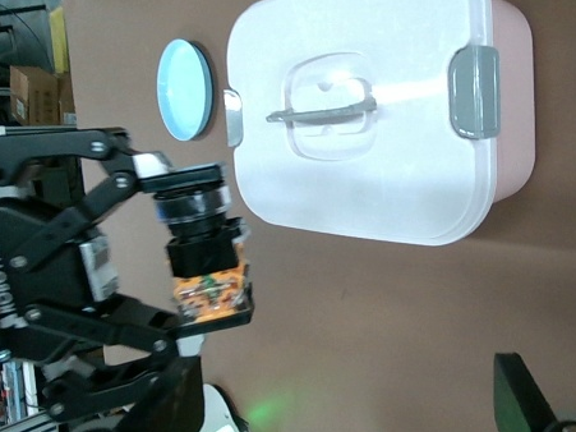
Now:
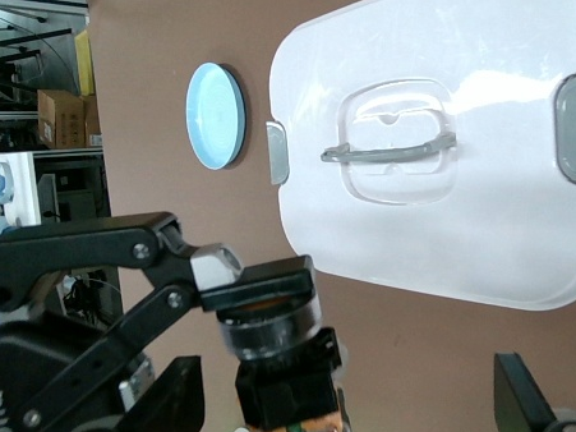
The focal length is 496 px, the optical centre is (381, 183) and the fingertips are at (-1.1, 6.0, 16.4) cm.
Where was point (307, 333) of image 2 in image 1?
[217, 209]
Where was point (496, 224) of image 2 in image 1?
[405, 173]
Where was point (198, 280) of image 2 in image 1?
[139, 170]
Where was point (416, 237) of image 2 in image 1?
[345, 187]
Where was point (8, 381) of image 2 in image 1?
[2, 239]
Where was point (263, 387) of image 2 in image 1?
[184, 245]
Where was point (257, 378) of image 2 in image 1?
[181, 239]
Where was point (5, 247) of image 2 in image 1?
[0, 139]
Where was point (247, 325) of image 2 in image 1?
[172, 199]
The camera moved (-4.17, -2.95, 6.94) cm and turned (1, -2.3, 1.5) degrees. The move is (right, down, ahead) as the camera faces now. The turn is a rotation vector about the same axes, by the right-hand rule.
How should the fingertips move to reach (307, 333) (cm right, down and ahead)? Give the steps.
In image 1: (217, 209)
Lens distortion: small
With the camera's turn undone = (217, 209) rotated by (-1, 2.3, -1.5) degrees = (239, 221)
Shift in y = 221 - 333 = -112 px
Pixels from centre = 221 - 183 = 38 px
Depth = (focal length * move down - pixels from centre * move ahead) / shift = (496 * (-2.95) - 38 * 6.94) / (-112) = (-1463.2 - 263.72) / (-112) = -1726.92 / (-112) = 15.4 cm
Right of the camera = (x - centre x) * depth / focal length = (307 - 381) * 15.4 / 496 = -2.3 cm
Down from the camera = (y - centre y) * depth / focal length = (333 - 183) * 15.4 / 496 = 4.7 cm
Offset = (right, down, depth) - fingertips = (-2.3, 4.7, 15.4) - (-1.1, 6.0, 16.4) = (-1.2, -1.3, -1.0) cm
Would closing now pinch that exact spot? maybe
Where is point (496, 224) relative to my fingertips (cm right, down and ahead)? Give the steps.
In image 1: (405, 173)
Lens distortion: small
With the camera's turn undone = (405, 173) rotated by (-1, 2.3, -1.5) degrees = (425, 181)
Shift in x = 425 - 496 = -71 px
Pixels from centre = 425 - 381 = 44 px
Depth = (focal length * move right - pixels from centre * move ahead) / shift = (496 * (-4.17) - 44 * 6.94) / (-71) = (-2068.32 - 305.36) / (-71) = -2373.68 / (-71) = 33.4 cm
Right of the camera = (x - centre x) * depth / focal length = (496 - 381) * 33.4 / 496 = 7.7 cm
Down from the camera = (y - centre y) * depth / focal length = (224 - 183) * 33.4 / 496 = 2.8 cm
Offset = (right, down, depth) - fingertips = (7.7, 2.8, 33.4) - (-1.1, 6.0, 16.4) = (8.8, -3.2, 17.0) cm
Would closing now pinch that exact spot? no
